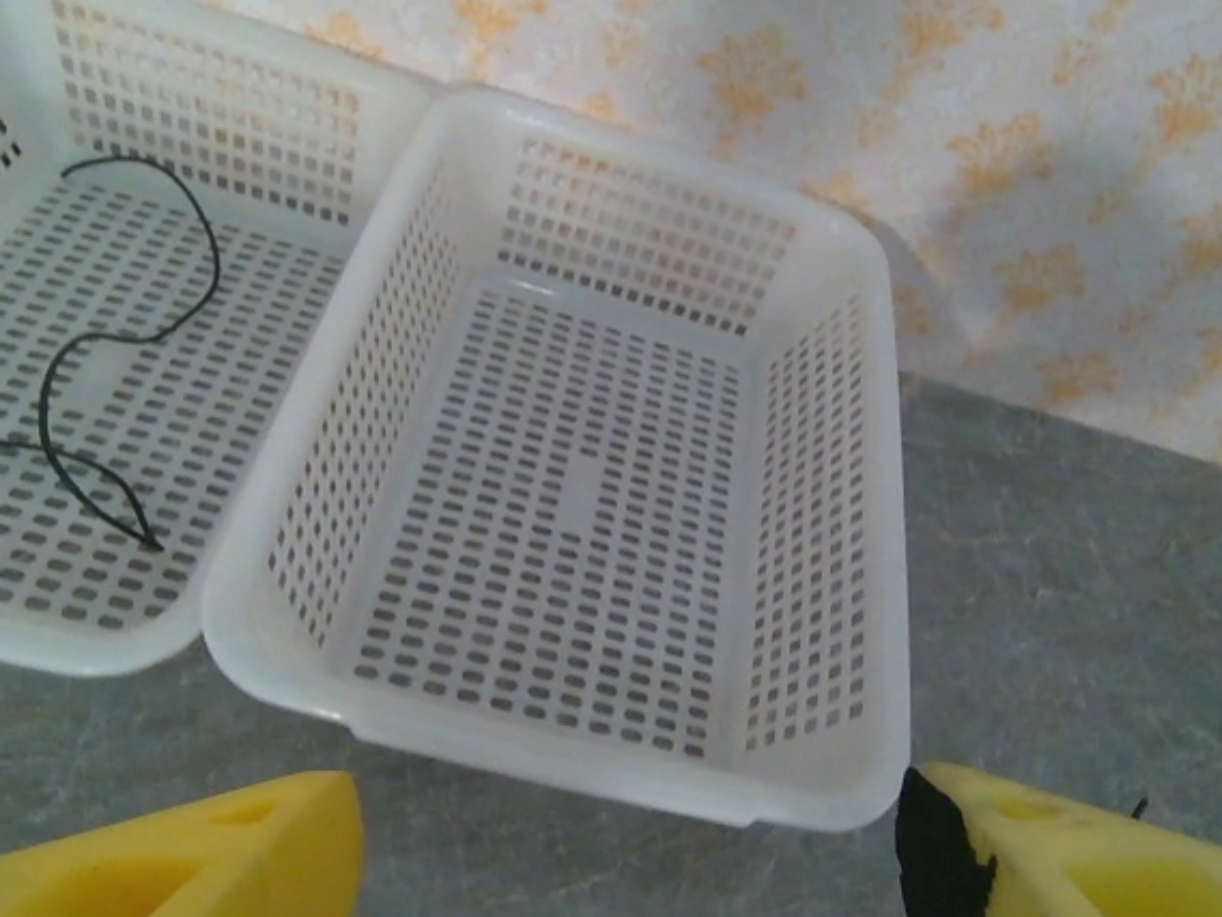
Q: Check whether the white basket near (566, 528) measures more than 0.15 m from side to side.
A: yes
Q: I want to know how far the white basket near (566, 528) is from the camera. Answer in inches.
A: about 17.6 in
